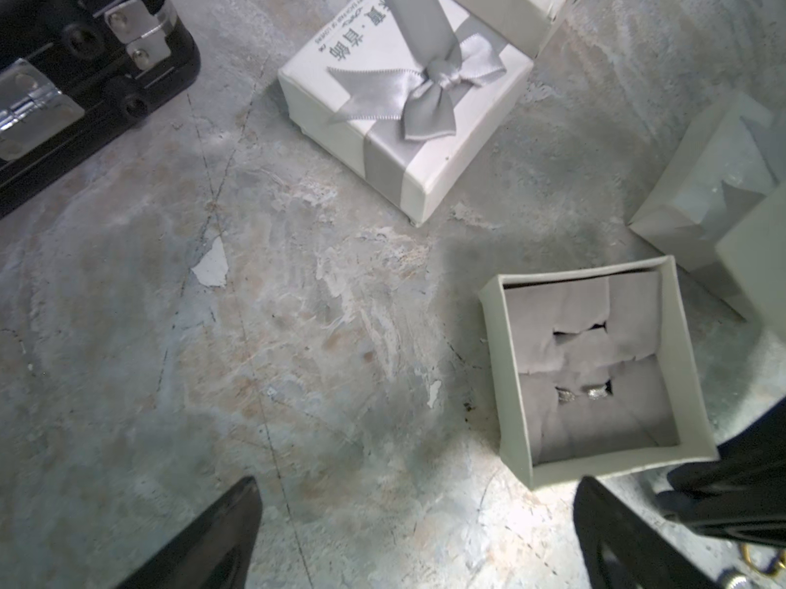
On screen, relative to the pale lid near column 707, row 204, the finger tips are lower.
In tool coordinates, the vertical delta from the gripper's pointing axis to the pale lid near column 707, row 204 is 5.8 cm up.
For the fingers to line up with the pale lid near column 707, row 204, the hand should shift 12.7 cm right.
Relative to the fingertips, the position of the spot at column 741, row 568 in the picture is lower.
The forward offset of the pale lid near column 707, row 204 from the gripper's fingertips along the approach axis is 8.4 cm.
